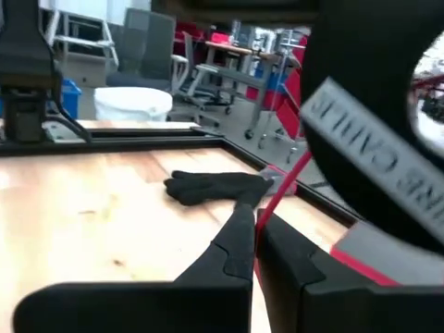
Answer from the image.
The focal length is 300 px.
Need depth of the glove at pixel (211, 187) from the camera. I need it in centimetres. No need to be exact.
44 centimetres
Of the surface at (2, 213) and the surface at (347, 32), which lies nearer to the camera?
the surface at (347, 32)
What's the depth of the surface at (30, 27) in this frame? I need it in centimetres. No need to be exact.
39 centimetres
Is the surface at (235, 119) less than 600 centimetres from the camera?
yes
